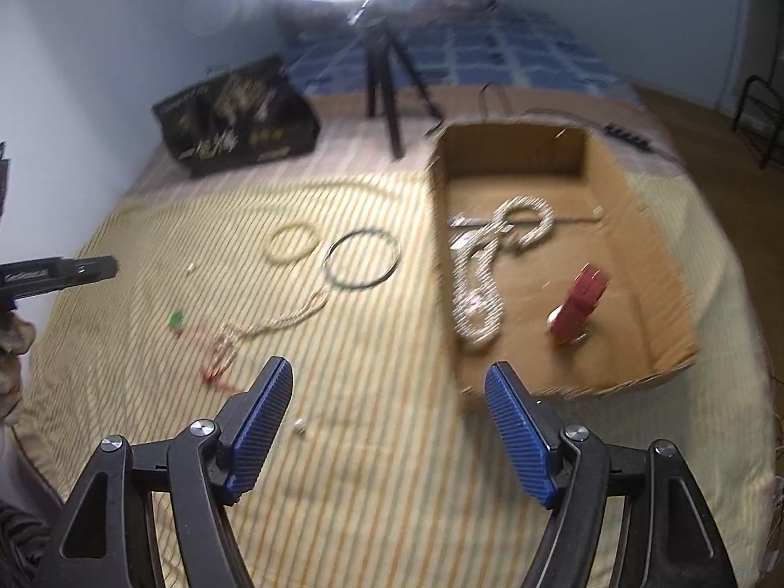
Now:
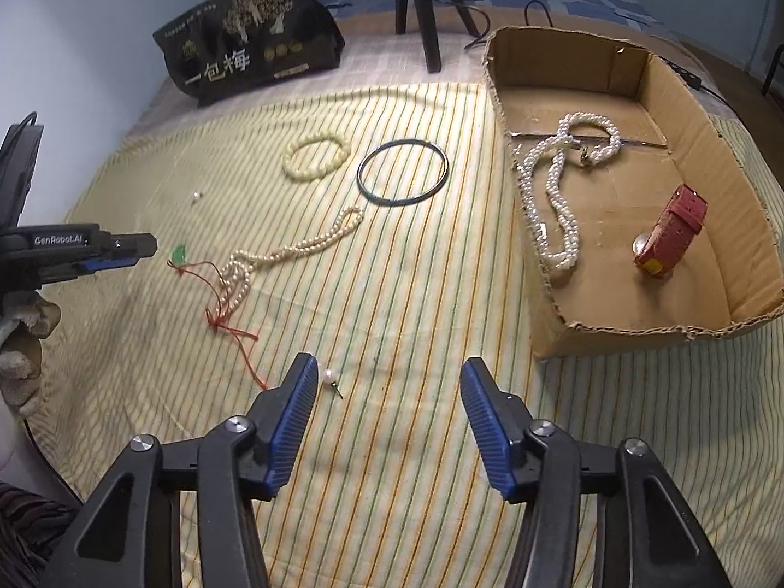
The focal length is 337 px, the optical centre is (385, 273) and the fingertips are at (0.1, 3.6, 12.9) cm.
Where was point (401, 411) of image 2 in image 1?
[353, 451]
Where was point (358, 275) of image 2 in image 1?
[322, 346]
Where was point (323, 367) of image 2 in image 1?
[293, 415]
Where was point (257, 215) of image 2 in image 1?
[242, 291]
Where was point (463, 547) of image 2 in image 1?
[405, 559]
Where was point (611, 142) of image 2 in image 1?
[542, 224]
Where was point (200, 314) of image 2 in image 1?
[196, 371]
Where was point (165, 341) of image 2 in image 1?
[165, 392]
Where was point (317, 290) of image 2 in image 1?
[290, 357]
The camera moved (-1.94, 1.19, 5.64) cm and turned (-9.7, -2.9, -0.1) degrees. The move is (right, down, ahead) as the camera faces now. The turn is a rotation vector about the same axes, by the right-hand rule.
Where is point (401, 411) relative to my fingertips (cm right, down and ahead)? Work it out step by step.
Same point in image 1: (353, 451)
Lens distortion: too large to triangulate
Depth: about 16.9 cm
Right of the camera: about 0.9 cm
Down from the camera: about 7.4 cm
Offset = (right, down, depth) - fingertips = (0.9, 7.4, 16.9) - (0.1, 3.6, 12.9) = (0.8, 3.8, 4.0) cm
Between the fingers? no
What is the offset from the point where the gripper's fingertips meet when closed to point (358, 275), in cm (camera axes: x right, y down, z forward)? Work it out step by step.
Same point in image 1: (322, 346)
Lens distortion: too large to triangulate
Depth: about 21.0 cm
Right of the camera = (x - centre x) * depth / focal length = (358 - 385) * 21.0 / 337 = -1.7 cm
Down from the camera = (y - centre y) * depth / focal length = (275 - 273) * 21.0 / 337 = 0.1 cm
Offset = (right, down, depth) - fingertips = (-1.7, 0.1, 21.0) - (0.1, 3.6, 12.9) = (-1.8, -3.5, 8.1) cm
Between the fingers? no
